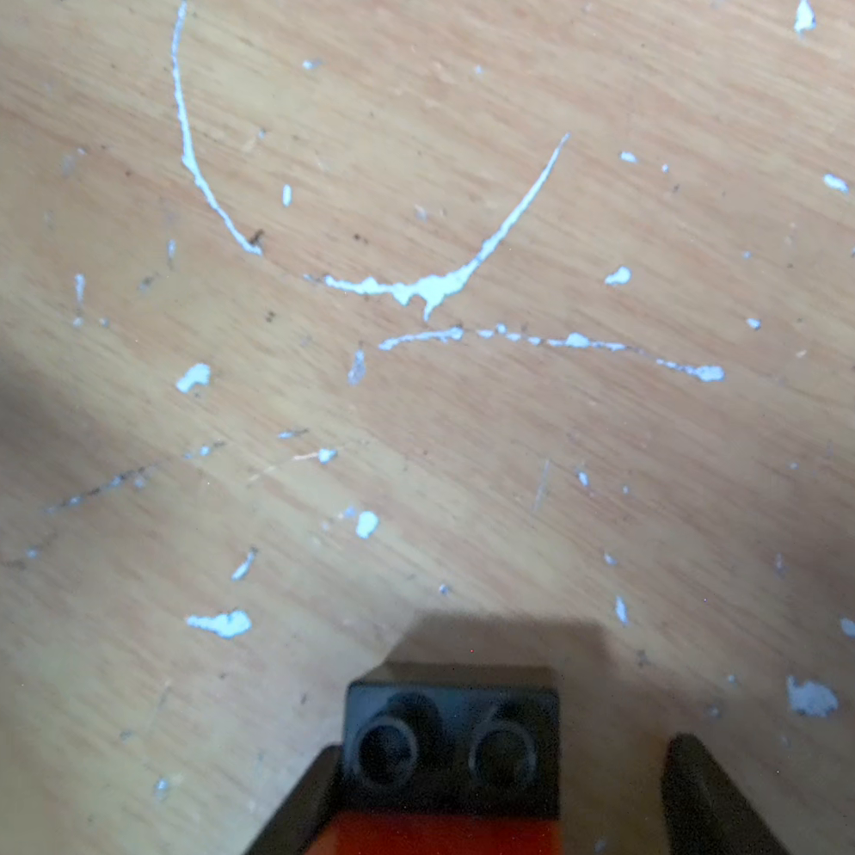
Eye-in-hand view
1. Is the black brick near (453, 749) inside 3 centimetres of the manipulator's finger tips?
yes
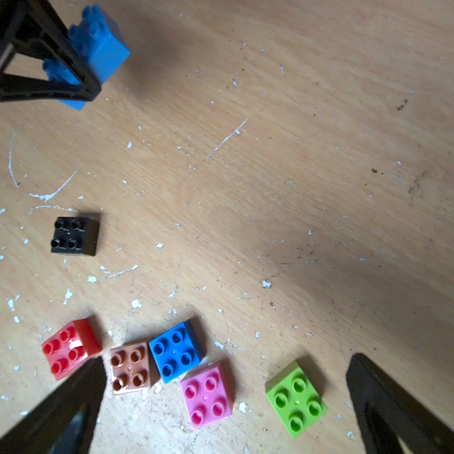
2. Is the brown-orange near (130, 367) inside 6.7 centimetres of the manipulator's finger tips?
no
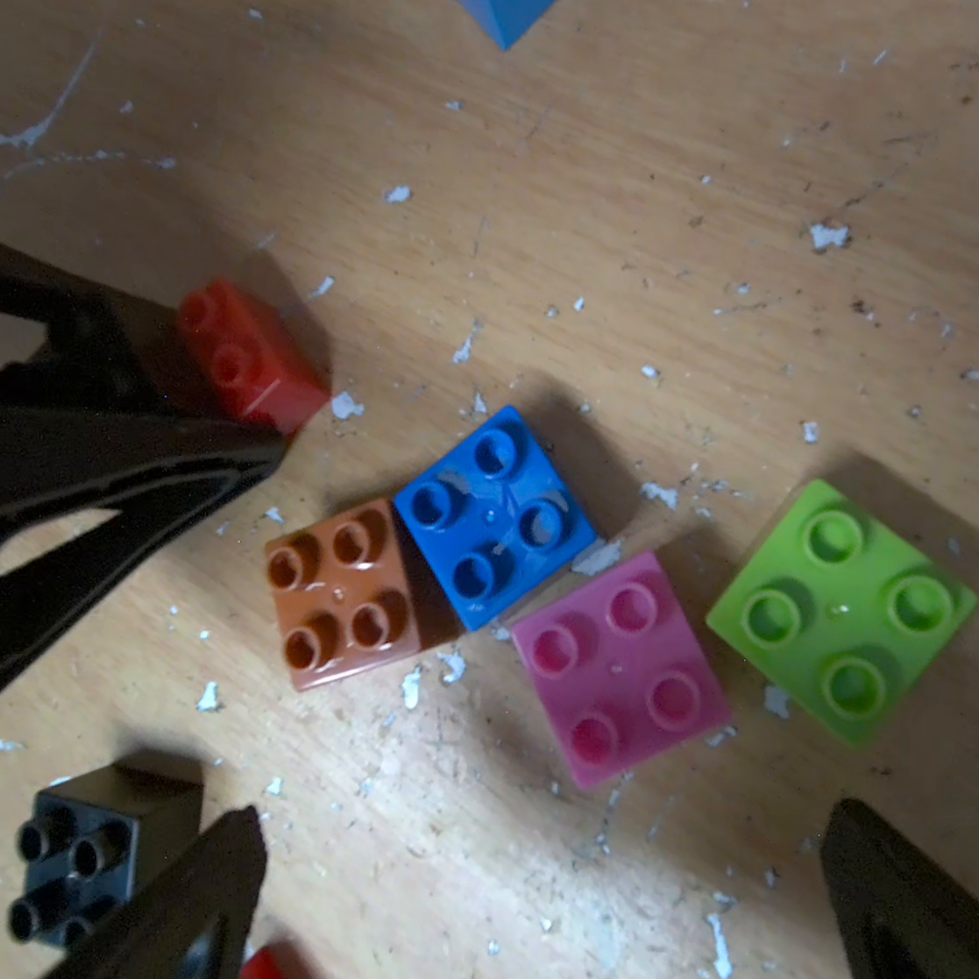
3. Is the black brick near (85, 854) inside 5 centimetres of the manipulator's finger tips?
no
